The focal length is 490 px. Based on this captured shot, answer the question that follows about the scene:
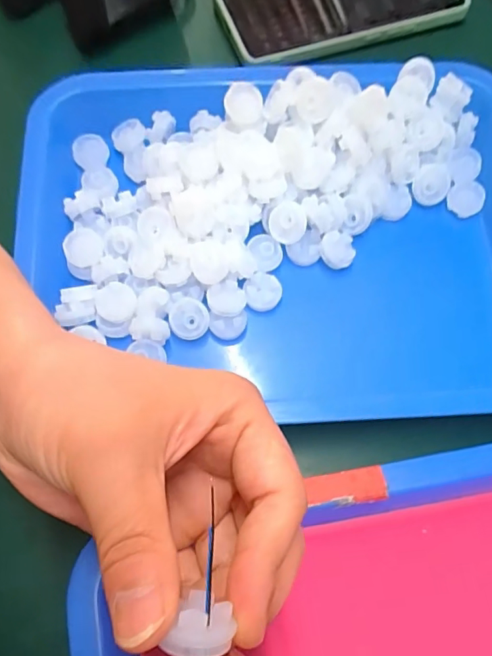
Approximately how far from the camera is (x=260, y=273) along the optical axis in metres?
0.290

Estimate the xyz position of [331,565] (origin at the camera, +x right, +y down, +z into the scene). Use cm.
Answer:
(4.1, 11.3, 21.2)

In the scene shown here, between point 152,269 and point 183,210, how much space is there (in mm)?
36

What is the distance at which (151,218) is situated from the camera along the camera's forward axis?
294 millimetres

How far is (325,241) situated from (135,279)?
0.357 ft

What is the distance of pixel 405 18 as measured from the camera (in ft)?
1.280

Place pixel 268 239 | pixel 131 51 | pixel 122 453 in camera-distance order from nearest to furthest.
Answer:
pixel 122 453, pixel 268 239, pixel 131 51

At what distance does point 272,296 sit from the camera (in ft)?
0.935

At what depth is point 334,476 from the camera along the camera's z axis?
21.1cm

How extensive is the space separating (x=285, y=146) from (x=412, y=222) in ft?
0.287

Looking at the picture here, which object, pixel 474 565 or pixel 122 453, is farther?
pixel 474 565

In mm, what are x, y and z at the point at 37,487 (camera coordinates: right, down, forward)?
(-69, 54, 155)

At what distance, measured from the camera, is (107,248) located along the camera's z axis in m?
0.293

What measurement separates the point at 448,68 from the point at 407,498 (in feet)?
0.834

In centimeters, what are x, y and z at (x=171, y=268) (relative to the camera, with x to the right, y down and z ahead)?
(-4.0, -2.7, 28.3)

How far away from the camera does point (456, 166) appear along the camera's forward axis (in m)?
0.327

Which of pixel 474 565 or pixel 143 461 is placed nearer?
pixel 143 461

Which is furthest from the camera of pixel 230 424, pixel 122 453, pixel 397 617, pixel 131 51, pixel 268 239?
pixel 131 51

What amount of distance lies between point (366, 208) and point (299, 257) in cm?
4.8

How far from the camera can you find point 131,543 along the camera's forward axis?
11.6 centimetres

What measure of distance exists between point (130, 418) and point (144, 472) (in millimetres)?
16

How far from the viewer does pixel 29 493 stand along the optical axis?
15.6cm
